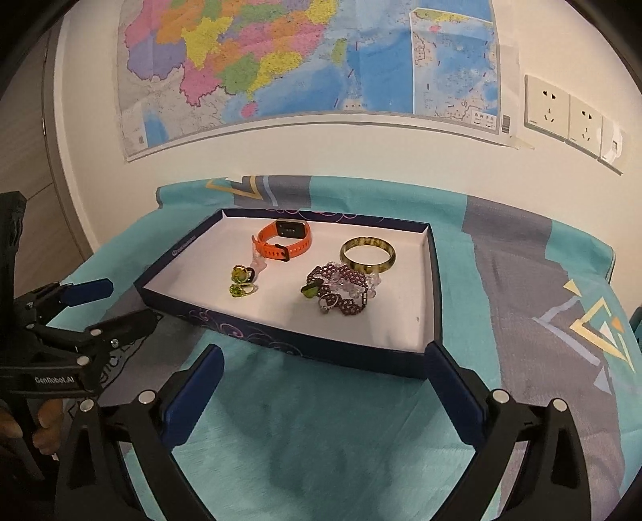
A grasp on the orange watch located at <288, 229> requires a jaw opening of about 7 centimetres.
